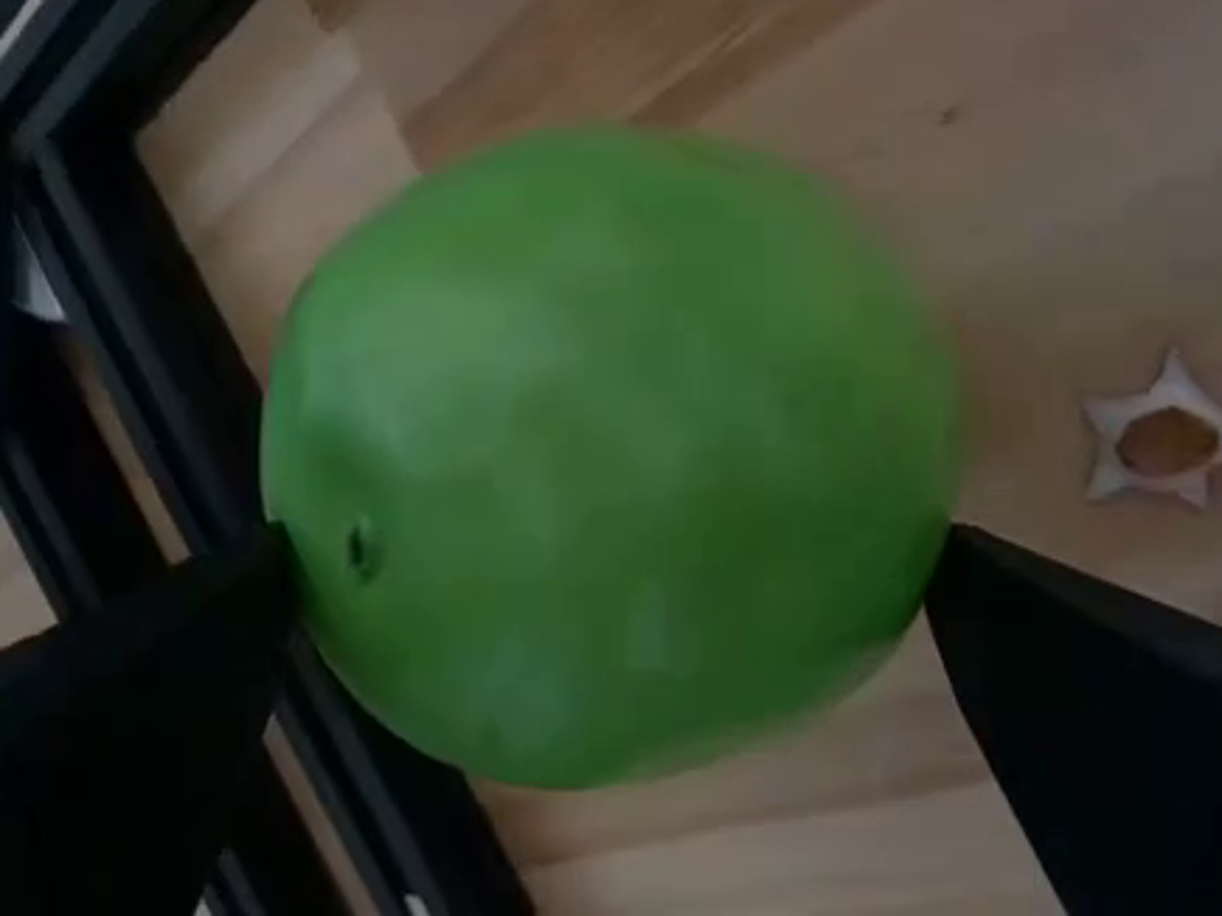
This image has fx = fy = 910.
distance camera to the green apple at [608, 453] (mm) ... 86
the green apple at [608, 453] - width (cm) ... 7
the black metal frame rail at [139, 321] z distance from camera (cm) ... 19
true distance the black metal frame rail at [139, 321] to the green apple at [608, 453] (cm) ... 14
